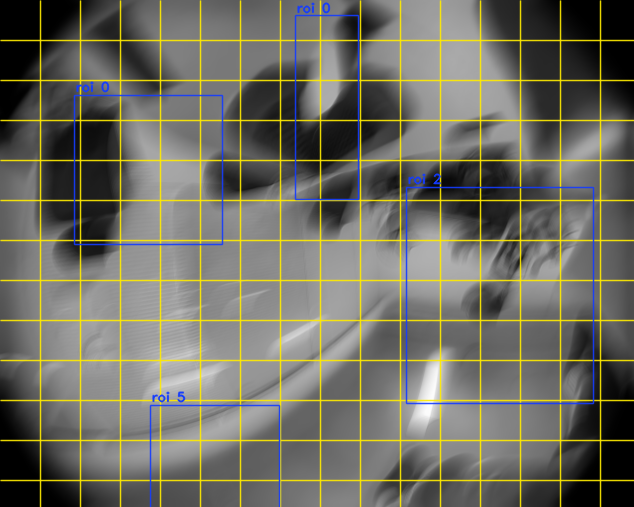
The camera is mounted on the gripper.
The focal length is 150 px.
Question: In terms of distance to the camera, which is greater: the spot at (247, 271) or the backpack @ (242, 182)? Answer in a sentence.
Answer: The spot at (247, 271) is further.

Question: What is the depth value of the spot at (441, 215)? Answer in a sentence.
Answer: The camera is 0.4 feet from the spot at (441, 215).

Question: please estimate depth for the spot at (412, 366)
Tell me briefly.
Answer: About 7.0 feet.

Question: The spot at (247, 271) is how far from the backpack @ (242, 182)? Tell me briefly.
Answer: Just about 2.2 feet.

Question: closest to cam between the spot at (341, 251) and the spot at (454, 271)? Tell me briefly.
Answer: The spot at (341, 251), I think.

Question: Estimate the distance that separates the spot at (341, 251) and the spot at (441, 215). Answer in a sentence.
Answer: I'd say 5.6 feet.

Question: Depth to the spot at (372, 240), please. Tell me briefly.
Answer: Estimated at 8.4 feet.

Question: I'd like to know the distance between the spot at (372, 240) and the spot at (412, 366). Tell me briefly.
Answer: 8.3 feet

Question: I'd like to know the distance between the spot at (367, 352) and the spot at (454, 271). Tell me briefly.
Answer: Around 7.3 feet, point to point.

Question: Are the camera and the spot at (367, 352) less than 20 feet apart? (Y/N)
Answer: Y

